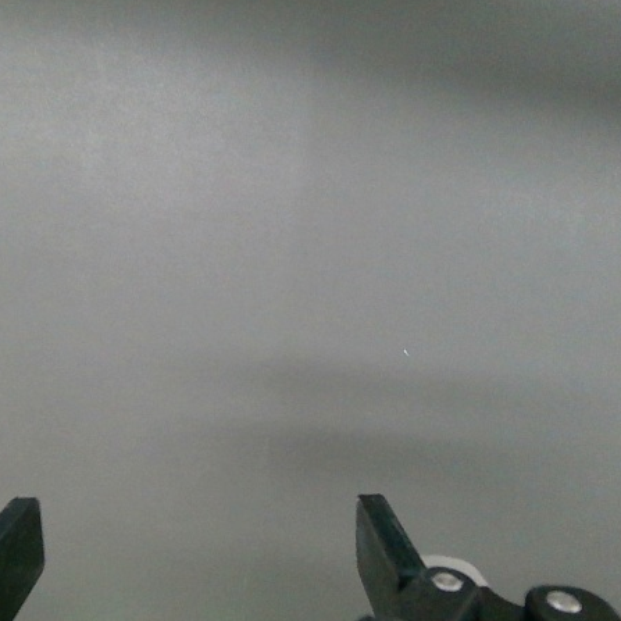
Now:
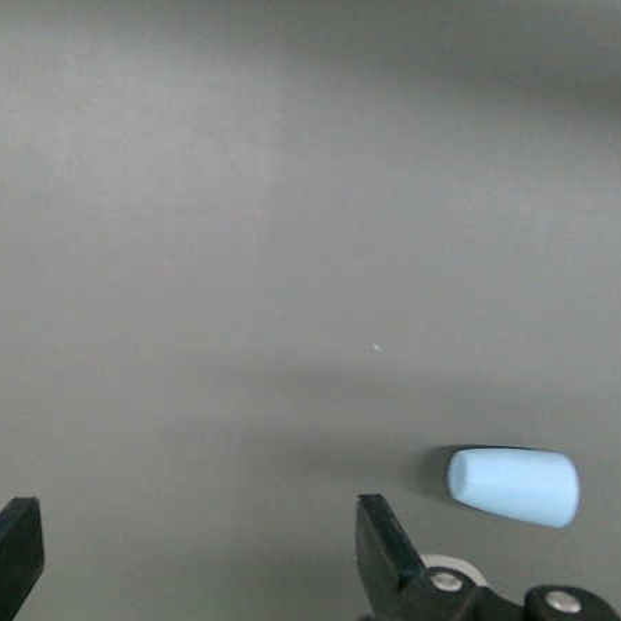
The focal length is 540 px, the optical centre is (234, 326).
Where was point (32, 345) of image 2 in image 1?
[62, 352]
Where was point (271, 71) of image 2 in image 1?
[301, 77]
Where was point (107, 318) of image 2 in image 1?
[137, 325]
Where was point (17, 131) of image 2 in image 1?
[47, 139]
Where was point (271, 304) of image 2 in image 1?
[300, 310]
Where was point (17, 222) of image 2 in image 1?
[46, 230]
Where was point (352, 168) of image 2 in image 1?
[381, 174]
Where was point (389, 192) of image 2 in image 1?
[418, 197]
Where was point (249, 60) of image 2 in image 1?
[279, 66]
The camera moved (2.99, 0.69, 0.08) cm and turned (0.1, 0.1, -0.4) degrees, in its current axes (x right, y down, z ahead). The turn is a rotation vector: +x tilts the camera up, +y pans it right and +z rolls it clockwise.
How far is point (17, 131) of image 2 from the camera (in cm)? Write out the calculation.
Same point in image 1: (47, 139)
Lens distortion: small
Corrected for the turn = (47, 139) rotated by (-0.1, -0.1, 0.4) degrees = (47, 139)
Parallax in x = 47 − 17 = 30 px
Pixels from centre = 47 − 234 = -187 px
Depth = (focal length × move right − pixels from centre × move ahead) / parallax = (540 × 2.99 − (-187) × 0.08) / 30 = (1614.6 − (-14.96)) / 30 = 1629.56 / 30 = 54.3 cm
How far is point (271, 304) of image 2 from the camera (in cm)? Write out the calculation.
Same point in image 1: (300, 310)
Lens distortion: small
Corrected for the turn = (300, 310) rotated by (-0.1, -0.1, 0.4) degrees = (299, 311)
Parallax in x = 299 − 271 = 28 px
Pixels from centre = 299 − 234 = 65 px
Depth = (focal length × move right − pixels from centre × move ahead) / parallax = (540 × 2.99 − 65 × 0.08) / 28 = (1614.6 − 5.2) / 28 = 1609.4 / 28 = 57.5 cm
